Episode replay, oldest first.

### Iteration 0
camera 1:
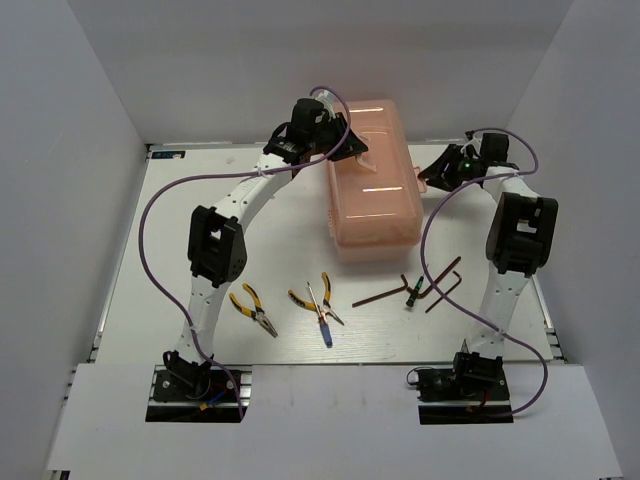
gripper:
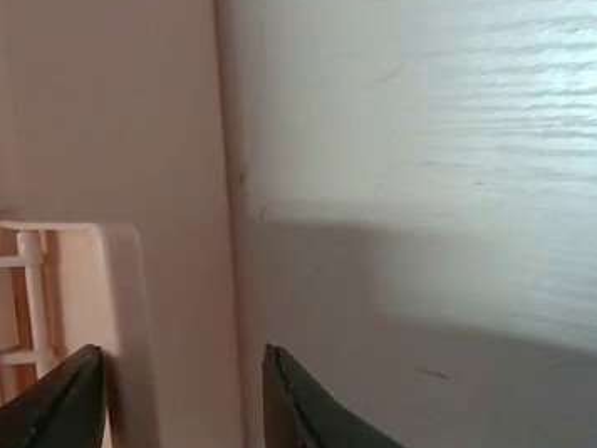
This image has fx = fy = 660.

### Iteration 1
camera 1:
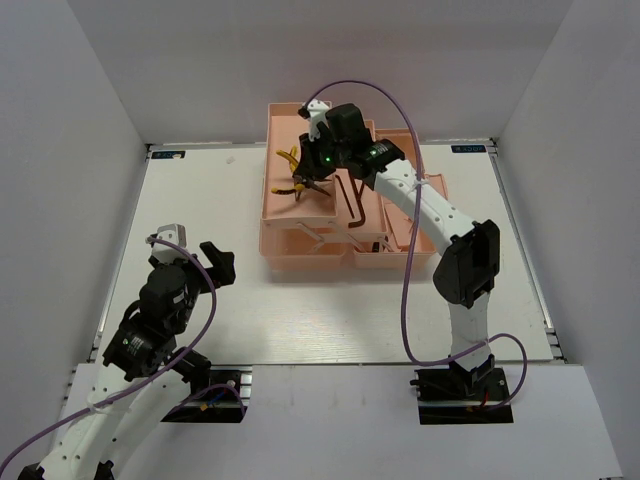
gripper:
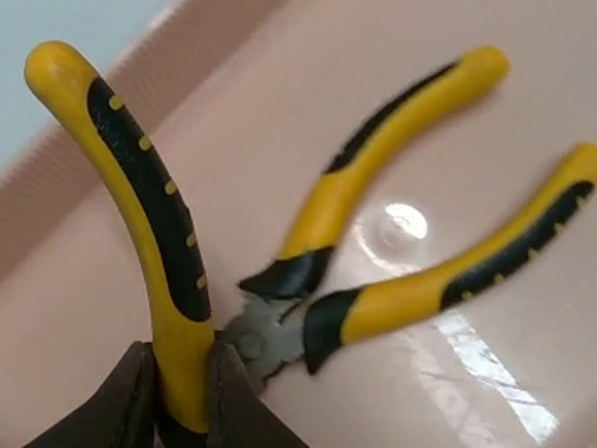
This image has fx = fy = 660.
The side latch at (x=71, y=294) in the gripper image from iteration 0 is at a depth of fifteen centimetres.
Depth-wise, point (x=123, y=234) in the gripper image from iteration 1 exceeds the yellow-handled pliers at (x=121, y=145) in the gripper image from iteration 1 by nine centimetres.
